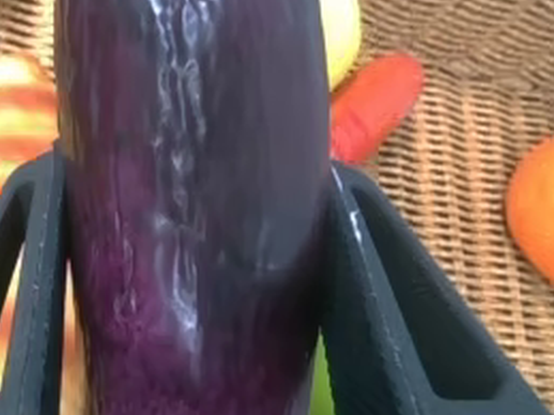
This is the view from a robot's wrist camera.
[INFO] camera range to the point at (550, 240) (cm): 30.7
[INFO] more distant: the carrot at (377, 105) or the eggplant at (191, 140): carrot
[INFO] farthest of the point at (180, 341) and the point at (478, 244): point at (478, 244)
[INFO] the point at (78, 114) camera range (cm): 9.4
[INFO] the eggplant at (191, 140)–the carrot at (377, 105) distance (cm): 21.1
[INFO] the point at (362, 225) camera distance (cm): 10.3
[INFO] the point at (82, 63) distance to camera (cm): 9.2
